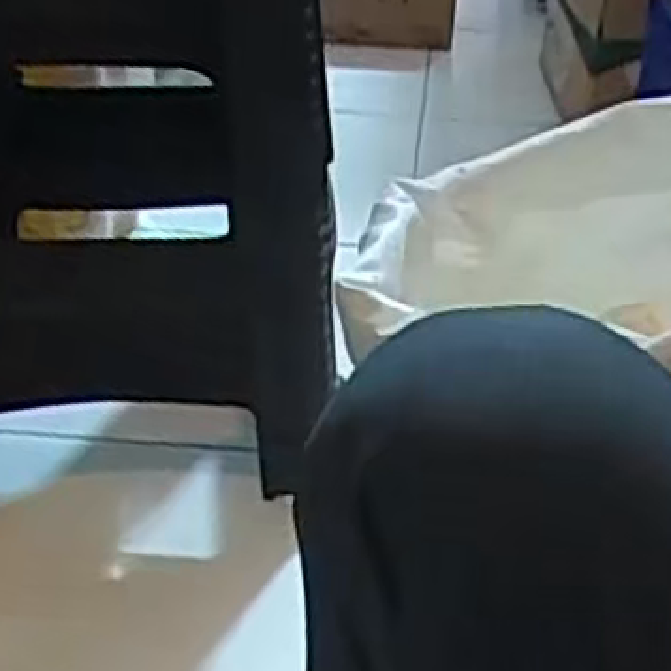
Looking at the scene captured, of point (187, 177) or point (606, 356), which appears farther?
point (187, 177)

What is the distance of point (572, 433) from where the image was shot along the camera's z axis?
35.4 centimetres

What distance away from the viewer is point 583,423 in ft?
1.168

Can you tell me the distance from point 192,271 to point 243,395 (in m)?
0.129

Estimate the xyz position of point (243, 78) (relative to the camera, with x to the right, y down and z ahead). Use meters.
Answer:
(-0.084, -0.237, 1.165)

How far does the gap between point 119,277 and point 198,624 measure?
0.950ft

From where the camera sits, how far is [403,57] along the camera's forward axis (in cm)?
212.3

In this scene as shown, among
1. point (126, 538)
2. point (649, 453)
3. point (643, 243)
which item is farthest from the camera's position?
point (126, 538)

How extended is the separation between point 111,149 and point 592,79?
74.8cm

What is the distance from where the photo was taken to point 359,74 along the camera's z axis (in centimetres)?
197.8

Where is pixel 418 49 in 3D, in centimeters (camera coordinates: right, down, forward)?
(14.3, -49.6, 217.8)

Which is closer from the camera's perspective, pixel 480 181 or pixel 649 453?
pixel 649 453

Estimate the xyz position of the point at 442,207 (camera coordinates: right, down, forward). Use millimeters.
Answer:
(62, -74, 725)

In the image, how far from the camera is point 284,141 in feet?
4.116

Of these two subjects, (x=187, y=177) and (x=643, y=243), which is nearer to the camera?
(x=643, y=243)

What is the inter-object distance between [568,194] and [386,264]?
0.195 m

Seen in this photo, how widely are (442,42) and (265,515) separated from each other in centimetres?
132.0

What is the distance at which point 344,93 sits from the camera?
1.915m

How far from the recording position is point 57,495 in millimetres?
1095

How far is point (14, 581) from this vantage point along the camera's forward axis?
101.7 cm

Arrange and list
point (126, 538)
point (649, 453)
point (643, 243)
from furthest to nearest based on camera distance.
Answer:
point (126, 538)
point (643, 243)
point (649, 453)

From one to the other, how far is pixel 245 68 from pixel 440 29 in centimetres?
108.4

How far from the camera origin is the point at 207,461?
3.722 ft
